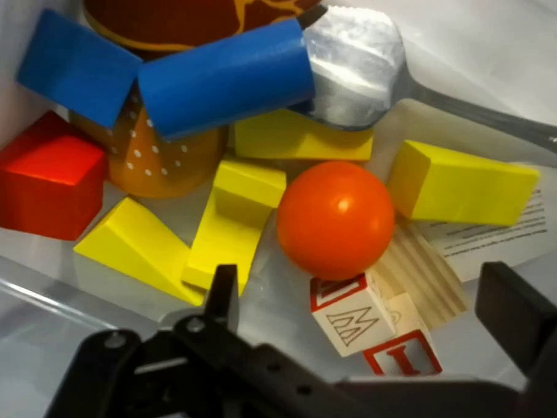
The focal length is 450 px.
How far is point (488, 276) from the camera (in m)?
0.152
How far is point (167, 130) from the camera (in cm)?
15.8
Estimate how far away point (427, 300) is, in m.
0.232
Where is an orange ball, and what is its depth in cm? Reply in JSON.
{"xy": [335, 220], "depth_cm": 18.0}
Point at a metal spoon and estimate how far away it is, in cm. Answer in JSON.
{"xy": [518, 125], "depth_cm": 19.5}
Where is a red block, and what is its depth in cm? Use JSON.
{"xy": [49, 177], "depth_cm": 16.9}
